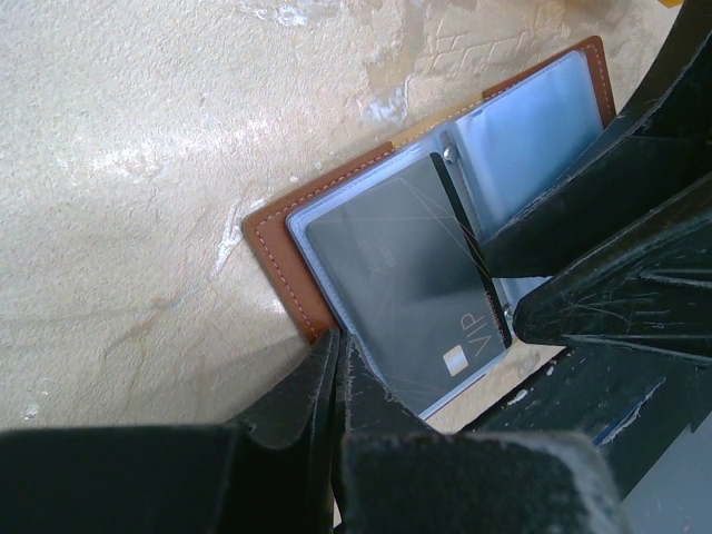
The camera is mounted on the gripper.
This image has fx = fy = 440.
Find the distance between the card holder near (278,258) and the camera. I need it in centimeters.
The depth is 13.7 cm.

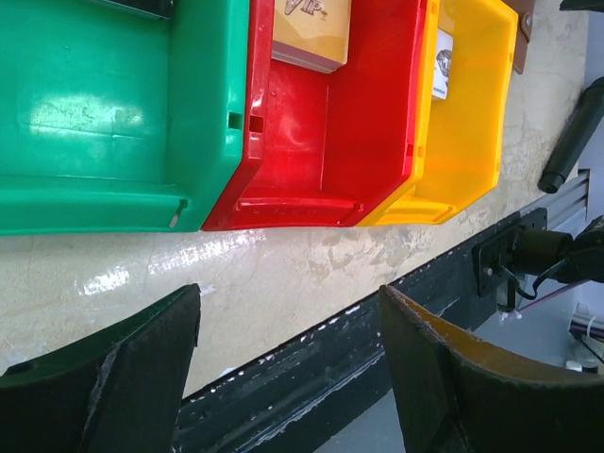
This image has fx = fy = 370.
Find the distance between pixel (231,145) and the camera. I need it in centimeters.
The depth is 15.5 cm.

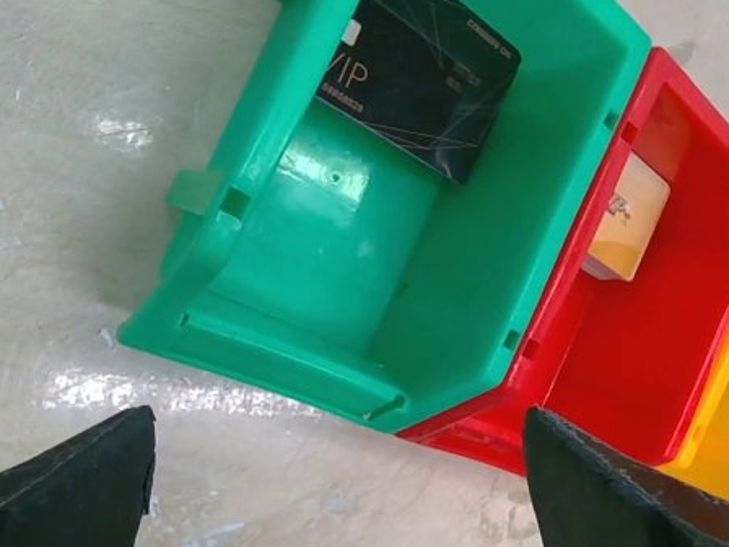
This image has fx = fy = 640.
Find the distance between the red bin near (654,354) and the camera. I need it in centimeters.
The depth is 30.2 cm.

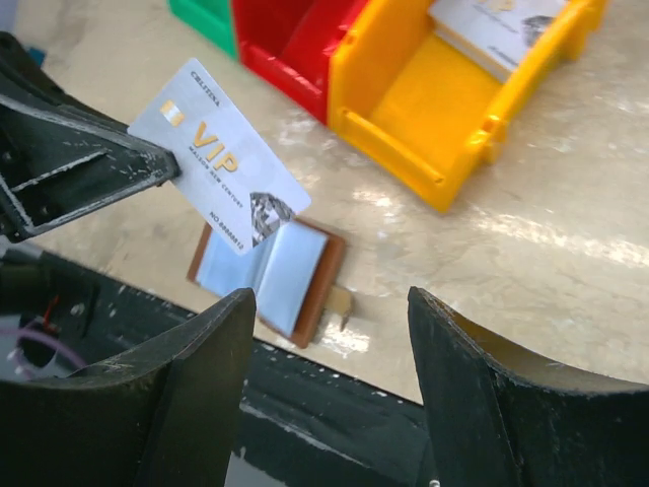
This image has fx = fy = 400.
Find the distance between the white VIP credit card near (218,157) and the camera. I need it in centimeters.
The depth is 18.8 cm.

